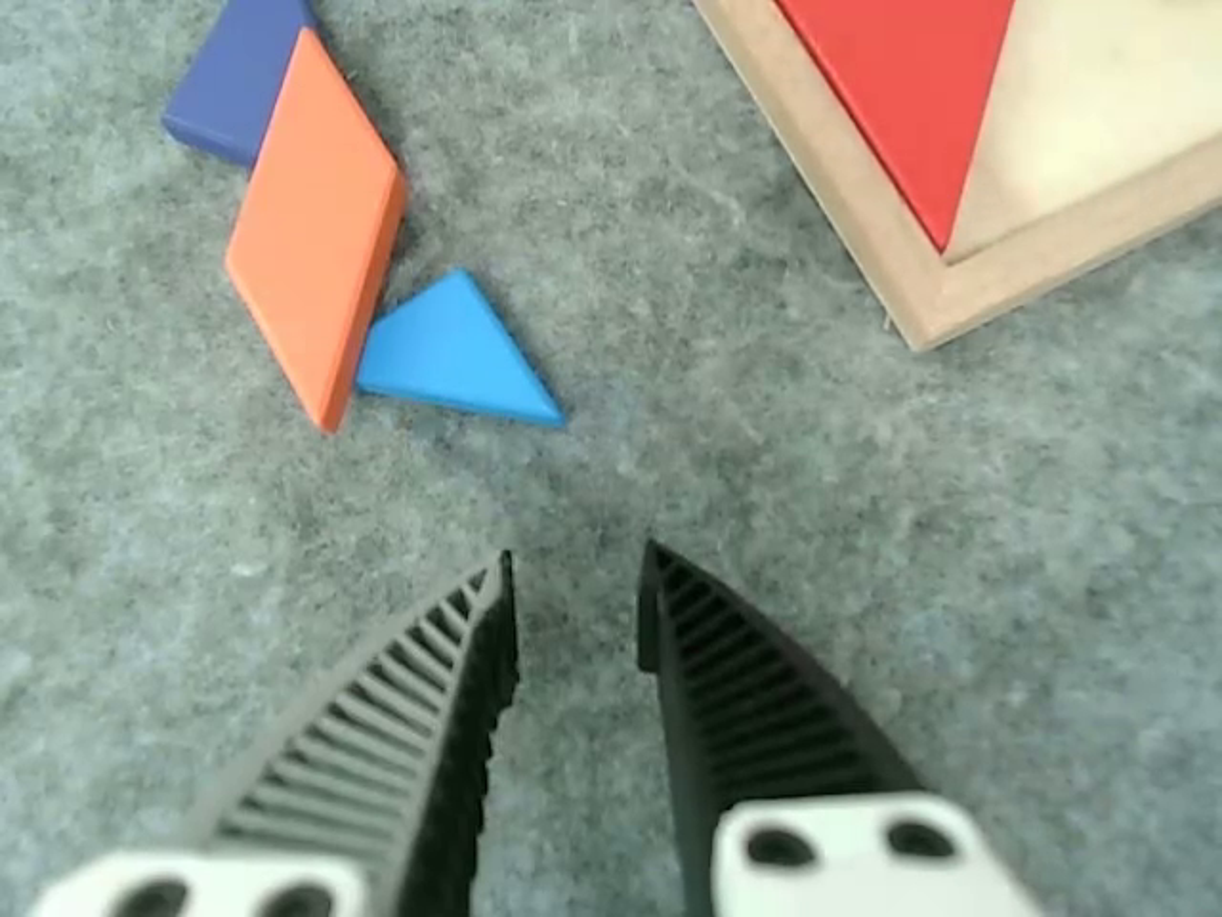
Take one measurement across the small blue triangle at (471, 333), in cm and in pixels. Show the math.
Physical size ≈ 2.1 cm
Opposite edges: (458, 407), (480, 291)
Size in the image = √((480 − 458)² + (407 − 291)²) = 118 px
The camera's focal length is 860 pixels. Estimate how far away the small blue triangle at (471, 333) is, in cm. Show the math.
Depth = focal length × physical size ÷ size in the image = 860 × 2.1 ÷ 118 = 15.3 cm
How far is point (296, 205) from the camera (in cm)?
14.8
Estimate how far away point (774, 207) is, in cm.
16.5
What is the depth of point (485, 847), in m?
0.139
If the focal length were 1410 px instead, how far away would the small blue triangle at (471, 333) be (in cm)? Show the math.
Depth = focal length × physical size ÷ size in the image = 1410 × 2.1 ÷ 118 = 25.1 cm
